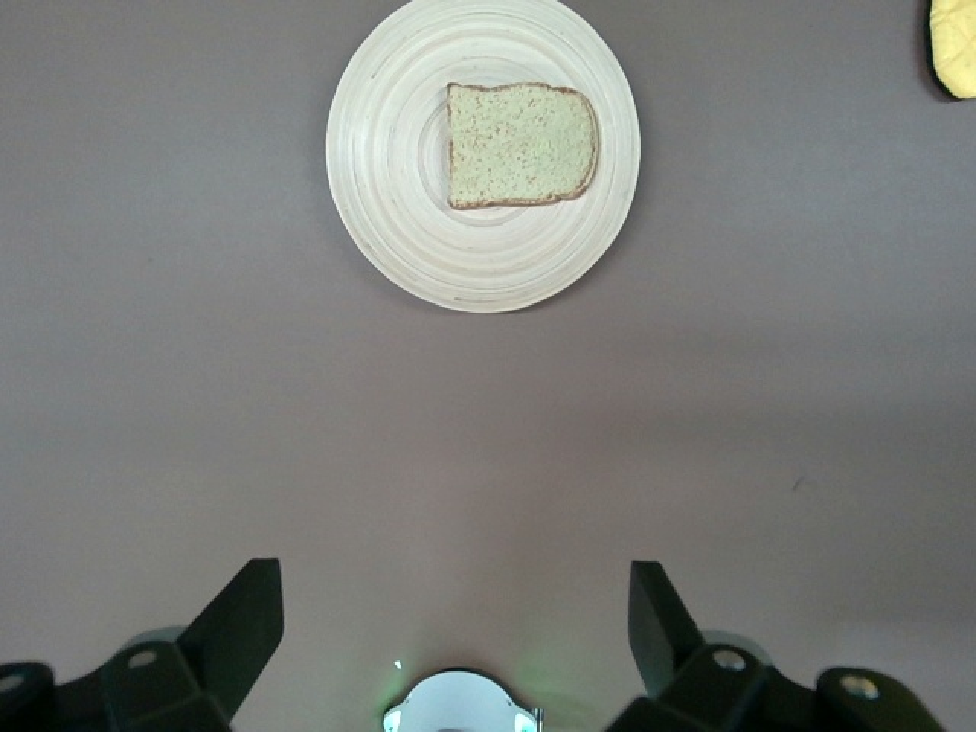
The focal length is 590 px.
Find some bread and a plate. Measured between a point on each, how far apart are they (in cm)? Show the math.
Bread: pixel (523, 138), depth ~ 57.6 cm
Plate: pixel (490, 260), depth ~ 60.9 cm
Difference in the image plane ~ 11.8 cm
Depth difference = 60.9 - 57.6 = 3.3 cm
Total distance = sqrt(difference in the image plane**2 + depth difference**2) = sqrt(11.8**2 + 3.3**2) = 12.3 cm
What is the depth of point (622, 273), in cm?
62.9
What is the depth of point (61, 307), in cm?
65.1
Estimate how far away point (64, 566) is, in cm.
71.5
